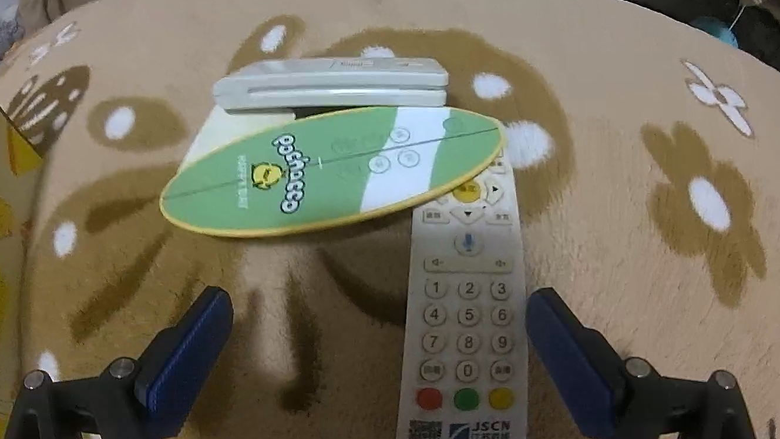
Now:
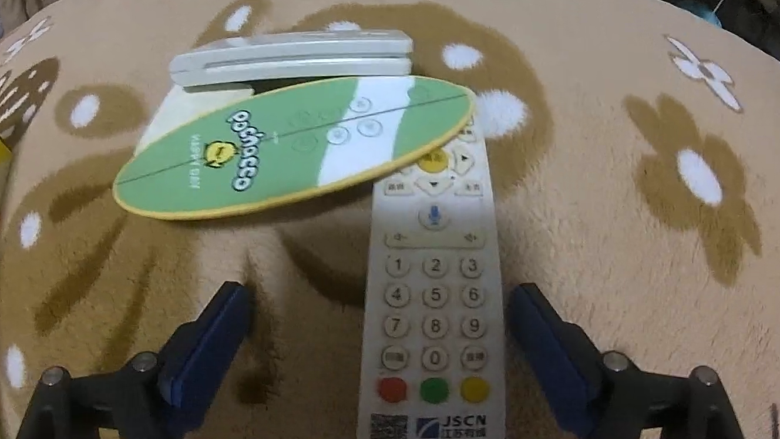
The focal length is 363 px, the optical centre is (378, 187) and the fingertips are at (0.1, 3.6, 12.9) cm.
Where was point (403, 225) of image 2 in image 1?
[440, 251]
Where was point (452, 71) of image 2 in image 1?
[482, 101]
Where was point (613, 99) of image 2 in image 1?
[631, 128]
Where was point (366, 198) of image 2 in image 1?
[405, 224]
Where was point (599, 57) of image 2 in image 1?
[620, 85]
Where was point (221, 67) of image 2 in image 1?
[264, 93]
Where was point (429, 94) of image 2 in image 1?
[463, 127]
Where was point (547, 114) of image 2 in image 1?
[570, 145]
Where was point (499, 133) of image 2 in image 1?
[526, 164]
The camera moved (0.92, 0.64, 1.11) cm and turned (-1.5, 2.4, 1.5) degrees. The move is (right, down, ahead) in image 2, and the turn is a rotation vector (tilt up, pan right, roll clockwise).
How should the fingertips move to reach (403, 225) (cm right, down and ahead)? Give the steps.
Same point in image 1: (440, 251)
Lens distortion: small
With the camera's turn undone = (440, 251) rotated by (1.5, -2.4, -1.5) degrees = (426, 239)
Disparity in x = 426 − 403 = 23 px
Pixels from centre = 426 − 378 = 48 px
Depth = (focal length × move right − pixels from centre × move ahead) ÷ disparity = (363 × 0.92 − 48 × 1.11) ÷ 23 = (333.96 − 53.28) ÷ 23 = 280.68 ÷ 23 = 12.2 cm
Right of the camera = (x − centre x) × depth ÷ focal length = (403 − 378) × 12.2 ÷ 363 = 0.8 cm
Down from the camera = (y − centre y) × depth ÷ focal length = (225 − 187) × 12.2 ÷ 363 = 1.3 cm
Offset = (right, down, depth) − fingertips = (0.8, 1.3, 12.2) − (0.1, 3.6, 12.9) = (0.7, -2.3, -0.7) cm
Would the fingertips close on that exact spot? no
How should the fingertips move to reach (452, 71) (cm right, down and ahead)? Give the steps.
Same point in image 1: (482, 101)
Lens distortion: too large to triangulate
Estimated depth ≈ 17.5 cm
Right of the camera ≈ 3.8 cm
Down from the camera ≈ -5.9 cm
Offset = (right, down, depth) − fingertips = (3.8, -5.9, 17.5) − (0.1, 3.6, 12.9) = (3.7, -9.5, 4.6) cm
Would the fingertips close on that exact spot? no
